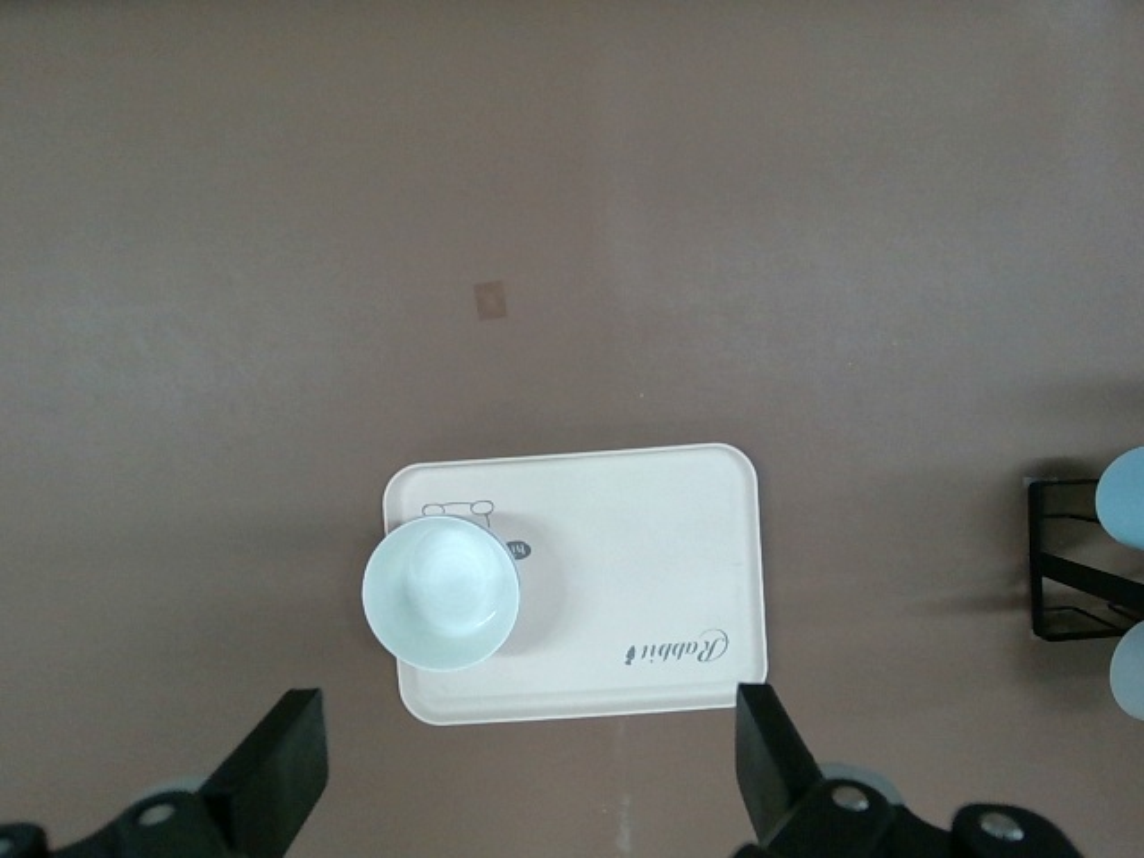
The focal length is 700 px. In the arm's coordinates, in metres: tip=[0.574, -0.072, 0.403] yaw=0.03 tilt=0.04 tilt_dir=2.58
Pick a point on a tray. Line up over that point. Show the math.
Tray: at (633, 544)
Spot straight below the gripper: (581, 478)
Offset right in the picture ≈ 0.042 m
Offset up in the picture ≈ -0.055 m
Picture right, in the arm's axes = (cos(yaw), sin(yaw)) = (cos(0.03), sin(0.03)) = (1.000, 0.030)
Picture up, in the arm's axes = (-sin(yaw), cos(yaw)) = (-0.030, 1.000)
Move = offset right × picture right + offset up × picture up = 0.042 × (1.000, 0.030) + (-0.055) × (-0.030, 1.000) = (0.044, -0.054) m
New position = tip + move = (0.574, -0.072) + (0.044, -0.054) = (0.618, -0.126) m
Distance to move = √(0.044² + (-0.054)²) = 0.070 m
Already lined up (within 0.02 m)? 0.070 ≥ 0.02, so no
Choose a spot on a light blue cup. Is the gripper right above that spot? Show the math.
Light blue cup: at (442, 585)
Spot straight below the gripper: (581, 478)
Offset right in the picture ≈ -0.115 m
Offset up in the picture ≈ -0.084 m
Picture right, in the arm's axes = (cos(yaw), sin(yaw)) = (cos(0.03), sin(0.03)) = (1.000, 0.030)
Picture up, in the arm's axes = (-sin(yaw), cos(yaw)) = (-0.030, 1.000)
Move = offset right × picture right + offset up × picture up = -0.115 × (1.000, 0.030) + (-0.084) × (-0.030, 1.000) = (-0.112, -0.087) m
New position = tip + move = (0.574, -0.072) + (-0.112, -0.087) = (0.462, -0.159) m
Distance to move = √((-0.112)² + (-0.087)²) = 0.142 m
Lined up (within 0.02 m)? 0.142 ≥ 0.02, so no
